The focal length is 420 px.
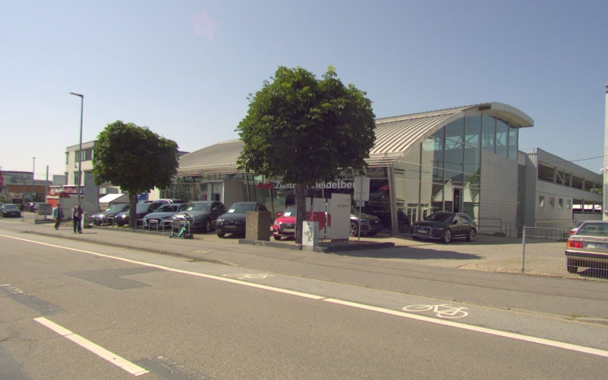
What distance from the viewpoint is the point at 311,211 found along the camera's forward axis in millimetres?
17820

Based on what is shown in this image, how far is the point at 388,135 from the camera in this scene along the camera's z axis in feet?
80.3

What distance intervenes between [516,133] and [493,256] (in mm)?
26433

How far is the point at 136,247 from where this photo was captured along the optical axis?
16.9 metres

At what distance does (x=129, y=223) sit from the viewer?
26219 mm

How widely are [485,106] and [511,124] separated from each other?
988 cm

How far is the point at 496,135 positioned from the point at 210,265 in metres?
28.2

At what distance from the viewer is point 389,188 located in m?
22.1

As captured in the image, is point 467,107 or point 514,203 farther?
point 514,203

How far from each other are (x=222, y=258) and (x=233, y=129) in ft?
16.7

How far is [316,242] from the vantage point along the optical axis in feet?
47.5

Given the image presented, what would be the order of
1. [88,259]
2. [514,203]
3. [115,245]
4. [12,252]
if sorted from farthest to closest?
[514,203], [115,245], [12,252], [88,259]

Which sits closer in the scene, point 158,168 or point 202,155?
point 158,168

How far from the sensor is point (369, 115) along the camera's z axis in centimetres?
1591

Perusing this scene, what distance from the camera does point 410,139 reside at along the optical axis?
22494mm

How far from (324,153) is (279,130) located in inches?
67.9

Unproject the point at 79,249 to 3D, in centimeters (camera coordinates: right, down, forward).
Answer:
(-833, 217, 1588)

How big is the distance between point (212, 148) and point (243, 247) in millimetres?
27339

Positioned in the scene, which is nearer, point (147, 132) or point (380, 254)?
point (380, 254)

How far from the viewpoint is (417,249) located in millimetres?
16737

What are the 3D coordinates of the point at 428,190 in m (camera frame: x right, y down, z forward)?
(12.36, 0.01, 40.83)

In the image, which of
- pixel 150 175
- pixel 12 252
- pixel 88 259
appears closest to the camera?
pixel 88 259

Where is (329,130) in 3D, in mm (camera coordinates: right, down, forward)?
(908, -2049, 14740)
